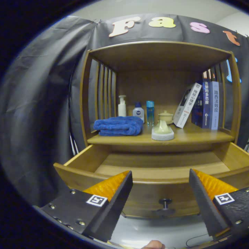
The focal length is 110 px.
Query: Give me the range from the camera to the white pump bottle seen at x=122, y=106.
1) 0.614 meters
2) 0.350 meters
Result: 1)
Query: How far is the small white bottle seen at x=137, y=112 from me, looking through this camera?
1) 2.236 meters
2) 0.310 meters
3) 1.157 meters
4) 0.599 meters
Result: 4)
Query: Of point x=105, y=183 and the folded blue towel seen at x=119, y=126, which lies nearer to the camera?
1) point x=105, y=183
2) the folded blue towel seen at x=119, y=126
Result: 1)
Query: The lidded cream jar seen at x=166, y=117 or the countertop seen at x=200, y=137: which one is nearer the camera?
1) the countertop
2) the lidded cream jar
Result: 1)
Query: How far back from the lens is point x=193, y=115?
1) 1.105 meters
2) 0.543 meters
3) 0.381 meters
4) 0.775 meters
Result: 2)
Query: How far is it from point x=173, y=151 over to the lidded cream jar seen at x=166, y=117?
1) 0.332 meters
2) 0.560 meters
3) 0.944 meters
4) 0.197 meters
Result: 4)
